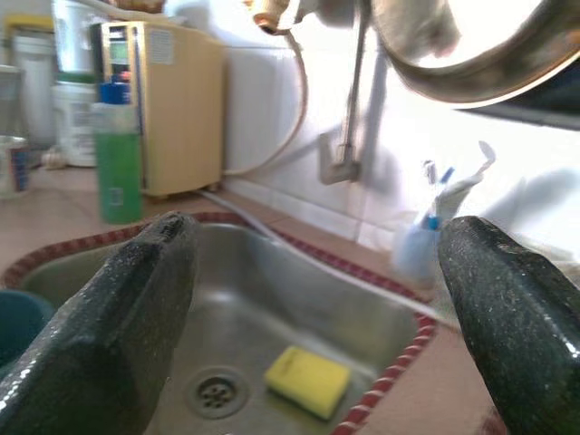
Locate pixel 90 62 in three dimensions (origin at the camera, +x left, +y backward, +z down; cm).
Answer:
(41.9, -75.7, -31.9)

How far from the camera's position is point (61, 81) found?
0.767 meters

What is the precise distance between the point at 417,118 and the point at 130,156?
1.319 ft

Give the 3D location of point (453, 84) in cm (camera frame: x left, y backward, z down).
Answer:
(-17.4, -38.3, -13.7)

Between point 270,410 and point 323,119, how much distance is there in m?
0.417

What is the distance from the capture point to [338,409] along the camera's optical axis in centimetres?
44.9

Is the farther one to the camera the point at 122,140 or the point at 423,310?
the point at 122,140

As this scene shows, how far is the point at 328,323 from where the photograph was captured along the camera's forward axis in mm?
512

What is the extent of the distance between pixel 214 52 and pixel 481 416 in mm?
630

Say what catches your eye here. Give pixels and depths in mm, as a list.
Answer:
- sponge [308,378]: 471 mm

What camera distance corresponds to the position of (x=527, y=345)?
0.064 m

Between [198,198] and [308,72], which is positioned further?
[198,198]

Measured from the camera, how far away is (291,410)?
45.2 centimetres

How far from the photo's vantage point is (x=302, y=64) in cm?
44.4

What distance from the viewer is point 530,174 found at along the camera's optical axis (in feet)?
1.315

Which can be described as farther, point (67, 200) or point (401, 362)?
point (67, 200)

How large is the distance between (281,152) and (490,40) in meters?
0.369

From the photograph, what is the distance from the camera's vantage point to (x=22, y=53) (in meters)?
0.873
